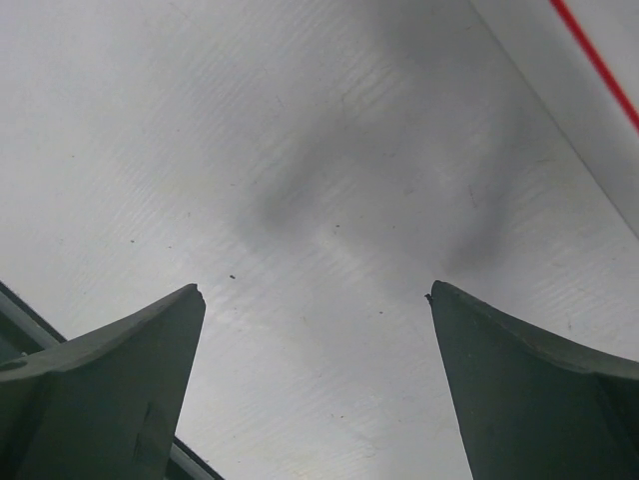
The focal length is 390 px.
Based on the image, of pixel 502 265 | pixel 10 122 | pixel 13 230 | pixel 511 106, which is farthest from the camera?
pixel 13 230

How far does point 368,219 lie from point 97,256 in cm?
14.0

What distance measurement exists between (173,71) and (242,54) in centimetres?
3.0

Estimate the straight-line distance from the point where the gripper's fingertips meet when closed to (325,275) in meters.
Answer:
0.022

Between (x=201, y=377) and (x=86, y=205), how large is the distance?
0.108 m

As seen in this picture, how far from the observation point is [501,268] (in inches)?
5.97

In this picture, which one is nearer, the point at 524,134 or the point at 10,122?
the point at 524,134

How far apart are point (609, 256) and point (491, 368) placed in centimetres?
8.0

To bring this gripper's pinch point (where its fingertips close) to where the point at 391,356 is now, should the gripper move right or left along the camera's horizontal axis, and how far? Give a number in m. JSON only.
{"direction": "right", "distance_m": 0.034}

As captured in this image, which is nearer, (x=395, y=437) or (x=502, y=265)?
(x=502, y=265)

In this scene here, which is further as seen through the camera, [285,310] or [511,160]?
[285,310]

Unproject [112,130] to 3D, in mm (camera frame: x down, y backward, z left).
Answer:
(-49, -166, 89)

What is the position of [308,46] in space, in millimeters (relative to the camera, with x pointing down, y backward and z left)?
(-69, -135, 4)

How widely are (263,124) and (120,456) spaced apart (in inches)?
4.54

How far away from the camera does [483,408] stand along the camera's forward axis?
4.07 inches

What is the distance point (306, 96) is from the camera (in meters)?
0.142

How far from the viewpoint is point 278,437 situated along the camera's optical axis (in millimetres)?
222

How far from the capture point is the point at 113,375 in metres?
0.084

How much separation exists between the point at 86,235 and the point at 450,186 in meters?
0.173

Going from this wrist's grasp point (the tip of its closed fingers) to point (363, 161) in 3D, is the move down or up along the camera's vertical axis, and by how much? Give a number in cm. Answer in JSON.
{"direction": "up", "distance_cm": 4.9}

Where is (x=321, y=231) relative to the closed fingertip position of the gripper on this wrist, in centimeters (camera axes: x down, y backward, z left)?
(-2.3, -1.3, -0.2)

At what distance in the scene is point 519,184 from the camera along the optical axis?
13.7cm

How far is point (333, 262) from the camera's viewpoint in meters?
0.167

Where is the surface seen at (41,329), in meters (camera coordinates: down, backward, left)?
(0.050, -0.229, 0.166)

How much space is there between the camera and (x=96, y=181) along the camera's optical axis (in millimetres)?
178

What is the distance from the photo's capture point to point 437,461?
202 mm

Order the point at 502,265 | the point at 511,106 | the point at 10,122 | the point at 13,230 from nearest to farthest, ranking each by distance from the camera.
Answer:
the point at 511,106, the point at 502,265, the point at 10,122, the point at 13,230
